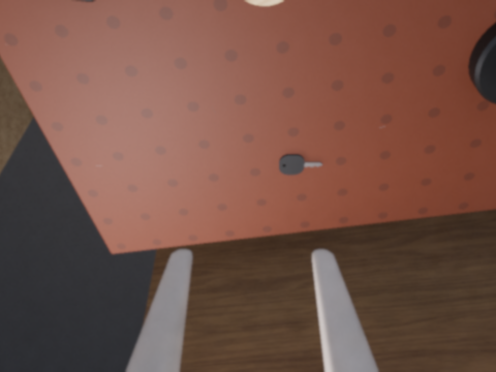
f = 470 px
does the gripper need to shift right to line up with the key
A. No B. Yes
Answer: B. Yes
does the gripper need to shift right to line up with the surface at (113, 130)
A. Yes B. No
Answer: B. No
does the gripper need to shift right to line up with the surface at (163, 24)
A. No B. Yes
Answer: A. No
Figure out the distance from the fingertips to the surface at (243, 80).
A. 23.8 cm B. 35.8 cm
Answer: B. 35.8 cm
